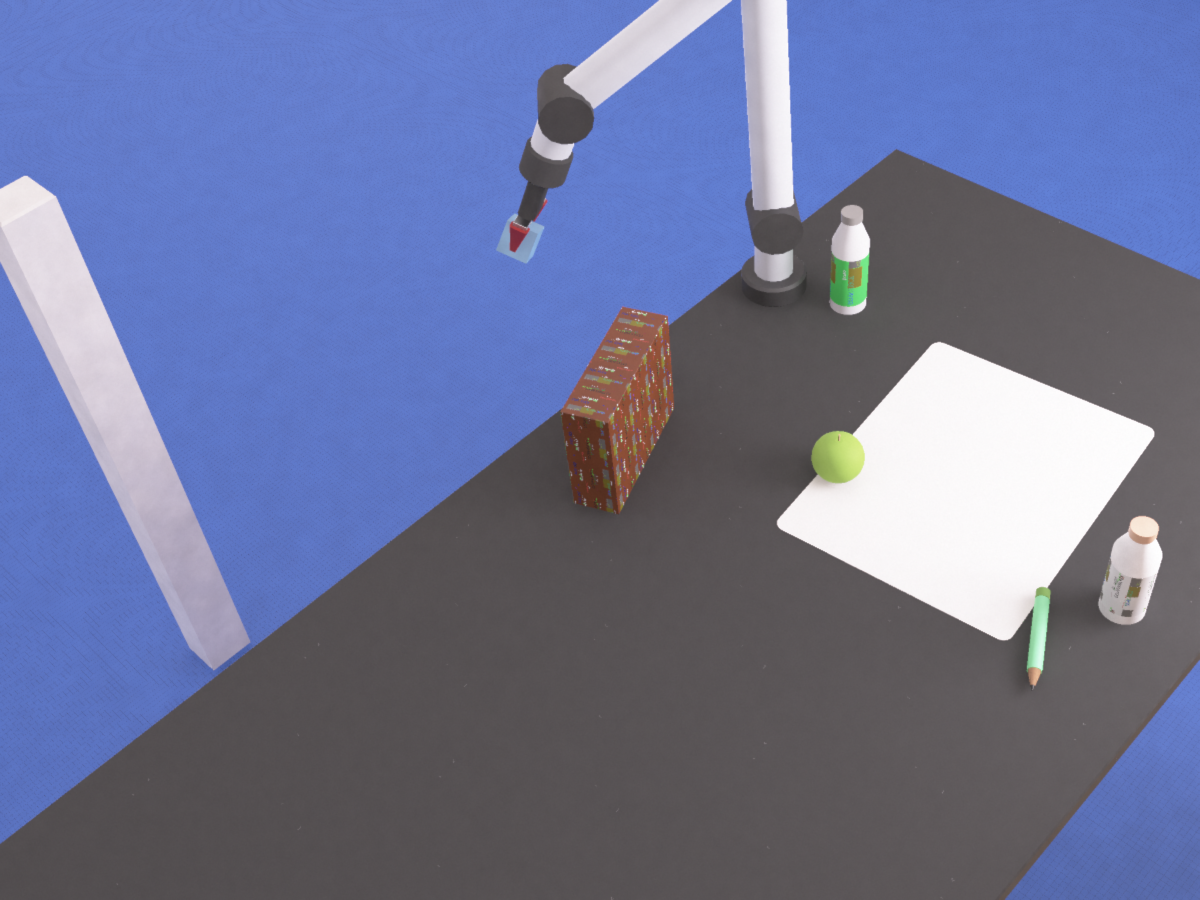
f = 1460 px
Measured in 3D, the distance from pixel (641, 736) to pixel (786, 264) is 2.6 feet.
Comparing pixel (852, 467) and pixel (362, 286), the smaller distance from the camera belongs to pixel (852, 467).
Depth-wise, of the box at pixel (618, 409) and pixel (786, 264), the nearer is the box at pixel (618, 409).
The actual distance between the bottle at pixel (849, 263) and the block at pixel (526, 243) is close to 1.5 feet.
